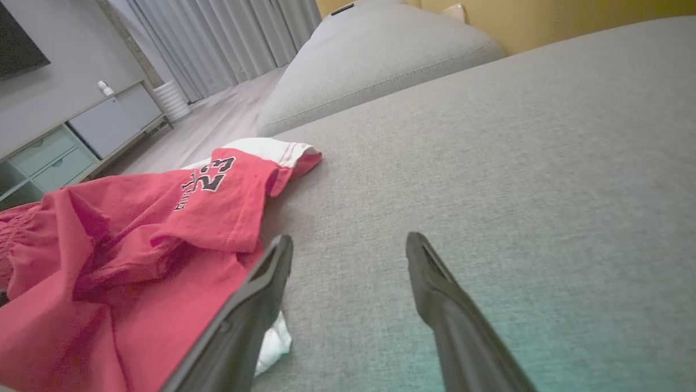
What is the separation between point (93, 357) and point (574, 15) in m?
0.699

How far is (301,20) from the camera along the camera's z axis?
336.3cm

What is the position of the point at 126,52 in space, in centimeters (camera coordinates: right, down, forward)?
(-233.6, -151.7, 298.7)

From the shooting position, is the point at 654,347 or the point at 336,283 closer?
the point at 654,347

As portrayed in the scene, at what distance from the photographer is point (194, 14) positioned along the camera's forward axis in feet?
10.787

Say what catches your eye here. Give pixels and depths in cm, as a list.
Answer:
- shorts [151, 243]: 19.5 cm

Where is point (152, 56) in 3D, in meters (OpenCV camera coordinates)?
(-2.273, -1.619, 3.324)

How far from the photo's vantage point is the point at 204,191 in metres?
0.196

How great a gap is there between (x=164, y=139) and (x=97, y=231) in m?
2.865

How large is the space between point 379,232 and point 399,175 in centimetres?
5.5

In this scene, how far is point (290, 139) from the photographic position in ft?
1.154

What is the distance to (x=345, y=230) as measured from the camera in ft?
0.594

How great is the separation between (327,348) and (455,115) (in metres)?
0.217

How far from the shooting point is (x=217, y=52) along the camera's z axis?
11.512 feet

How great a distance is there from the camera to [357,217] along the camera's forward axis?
0.187m

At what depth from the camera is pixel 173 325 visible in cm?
16.1

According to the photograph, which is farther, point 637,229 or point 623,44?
point 623,44

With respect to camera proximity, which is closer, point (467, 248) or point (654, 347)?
point (654, 347)
